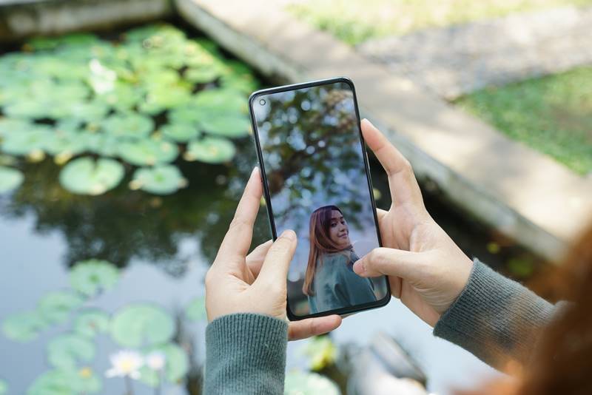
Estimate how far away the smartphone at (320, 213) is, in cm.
56.2
